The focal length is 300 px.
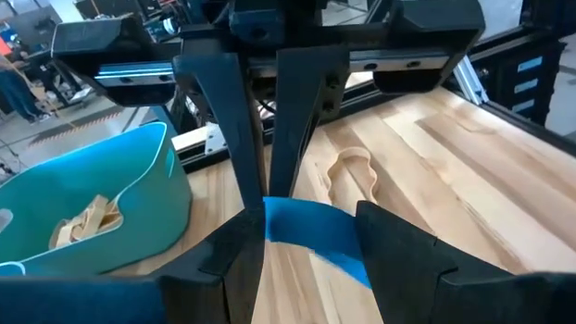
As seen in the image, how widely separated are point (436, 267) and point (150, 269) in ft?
1.32

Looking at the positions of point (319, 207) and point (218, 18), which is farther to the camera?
point (218, 18)

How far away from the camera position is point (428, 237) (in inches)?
2.99

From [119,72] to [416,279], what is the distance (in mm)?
150

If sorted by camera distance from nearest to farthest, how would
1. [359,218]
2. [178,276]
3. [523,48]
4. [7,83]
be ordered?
1. [178,276]
2. [359,218]
3. [523,48]
4. [7,83]

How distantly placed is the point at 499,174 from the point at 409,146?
11.7cm

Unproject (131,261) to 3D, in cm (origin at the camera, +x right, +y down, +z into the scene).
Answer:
(-21.0, 13.3, 39.7)

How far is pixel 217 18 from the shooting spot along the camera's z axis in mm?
134

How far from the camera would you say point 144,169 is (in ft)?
1.65

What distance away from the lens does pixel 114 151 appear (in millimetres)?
485

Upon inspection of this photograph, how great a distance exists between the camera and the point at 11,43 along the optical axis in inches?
168.34

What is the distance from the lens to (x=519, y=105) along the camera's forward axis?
580mm

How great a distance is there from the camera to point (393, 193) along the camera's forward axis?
0.37 meters

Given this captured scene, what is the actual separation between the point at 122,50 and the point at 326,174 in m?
0.32

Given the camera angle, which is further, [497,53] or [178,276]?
[497,53]

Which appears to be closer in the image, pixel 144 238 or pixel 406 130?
pixel 144 238

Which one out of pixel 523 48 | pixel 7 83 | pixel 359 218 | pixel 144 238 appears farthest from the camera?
pixel 7 83

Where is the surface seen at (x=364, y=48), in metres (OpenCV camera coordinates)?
(0.034, -0.051, 0.134)

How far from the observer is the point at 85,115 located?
4.60 m

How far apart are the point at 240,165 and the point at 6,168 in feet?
15.68

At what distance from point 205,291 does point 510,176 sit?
391 mm

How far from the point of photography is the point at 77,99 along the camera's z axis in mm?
5198

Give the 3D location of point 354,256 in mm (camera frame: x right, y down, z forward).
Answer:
(23, 33, 104)
